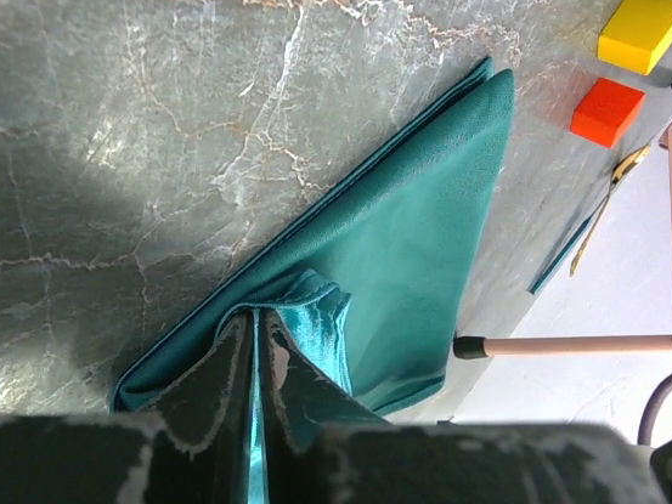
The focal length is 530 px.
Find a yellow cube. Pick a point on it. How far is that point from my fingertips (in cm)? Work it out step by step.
Where the fingertips would meet: pixel (252, 319), depth ≈ 14.9 cm
Yellow cube: pixel (643, 27), depth ≈ 24.2 cm
Forward = object depth - fingertip depth = 24.2 - 14.9 = 9.3 cm
Right of the fingertips ≈ 18.1 cm
Down from the fingertips ≈ -12.4 cm
Straight-line distance = sqrt(forward^2 + right^2 + down^2) = sqrt(9.3^2 + 18.1^2 + (-12.4)^2) = 23.8 cm
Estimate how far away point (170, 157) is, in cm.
10.0
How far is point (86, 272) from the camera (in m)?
0.102
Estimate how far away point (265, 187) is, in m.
0.128
